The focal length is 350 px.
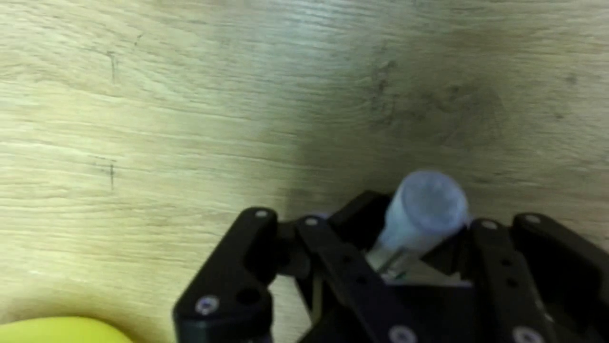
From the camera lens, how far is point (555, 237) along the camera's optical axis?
0.11 m

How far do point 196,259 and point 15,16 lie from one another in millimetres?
164

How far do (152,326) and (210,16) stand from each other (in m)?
0.20

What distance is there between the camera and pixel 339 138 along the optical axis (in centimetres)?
18.6

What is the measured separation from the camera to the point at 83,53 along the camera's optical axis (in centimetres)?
18.6

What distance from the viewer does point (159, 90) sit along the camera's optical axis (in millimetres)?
188

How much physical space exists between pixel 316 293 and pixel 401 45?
0.408 feet

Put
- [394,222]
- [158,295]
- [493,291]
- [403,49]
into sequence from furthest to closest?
[158,295] > [403,49] > [394,222] > [493,291]

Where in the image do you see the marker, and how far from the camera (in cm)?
(425, 209), 12.9 cm

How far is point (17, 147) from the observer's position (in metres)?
0.21

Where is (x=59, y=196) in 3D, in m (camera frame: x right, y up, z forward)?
(-0.151, -0.015, 0.214)

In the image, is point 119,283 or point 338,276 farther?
point 119,283

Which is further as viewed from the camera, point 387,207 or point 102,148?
point 102,148

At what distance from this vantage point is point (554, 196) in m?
0.18

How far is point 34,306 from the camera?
240mm

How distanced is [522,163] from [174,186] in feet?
0.62

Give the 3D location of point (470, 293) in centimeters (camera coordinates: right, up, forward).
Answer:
(3.9, -2.9, 8.4)

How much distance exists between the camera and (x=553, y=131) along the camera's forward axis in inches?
6.86
